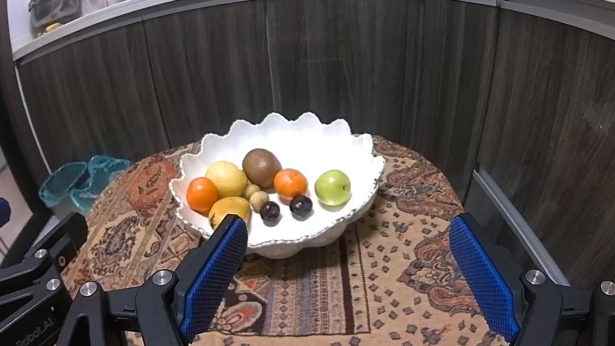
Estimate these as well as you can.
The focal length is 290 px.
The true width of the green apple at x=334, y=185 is 5 cm.
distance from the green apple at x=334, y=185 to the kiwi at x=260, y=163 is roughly 11 cm
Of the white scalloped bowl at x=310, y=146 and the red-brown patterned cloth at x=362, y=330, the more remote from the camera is the white scalloped bowl.
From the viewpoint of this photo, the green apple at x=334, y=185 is 37 cm away.
